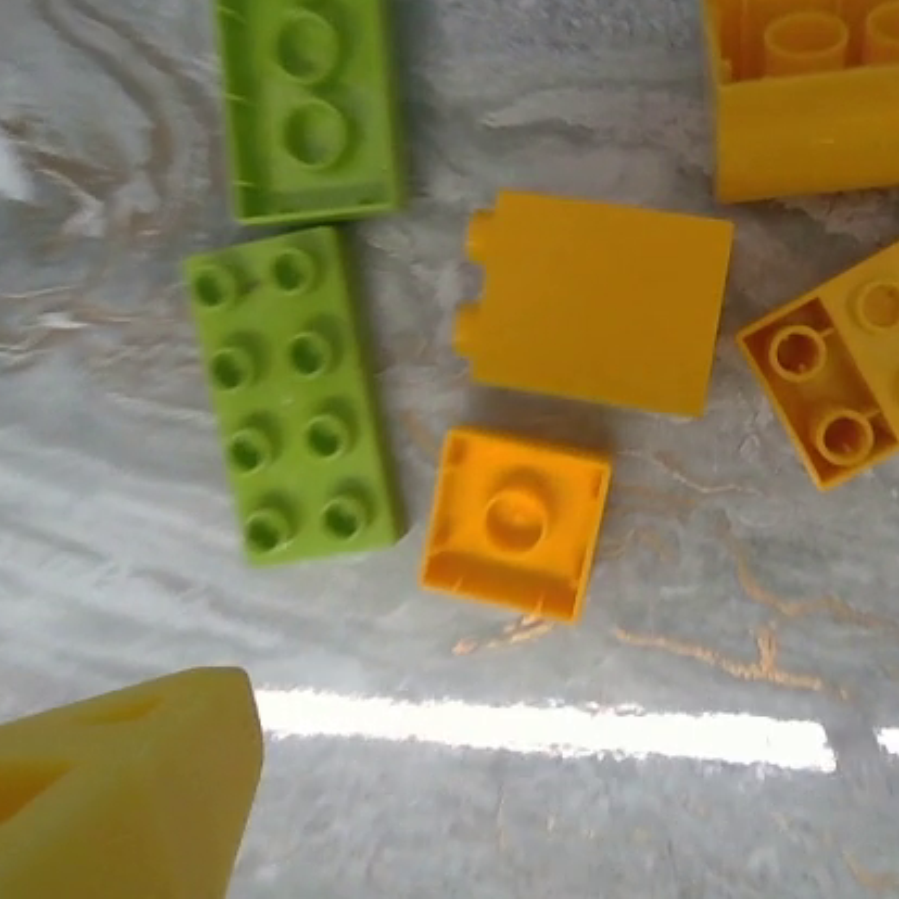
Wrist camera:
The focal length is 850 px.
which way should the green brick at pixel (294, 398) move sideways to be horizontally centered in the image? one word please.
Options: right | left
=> right
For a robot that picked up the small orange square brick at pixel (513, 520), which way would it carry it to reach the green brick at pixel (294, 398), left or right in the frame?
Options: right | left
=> left
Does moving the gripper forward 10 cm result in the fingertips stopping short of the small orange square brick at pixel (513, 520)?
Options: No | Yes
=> No
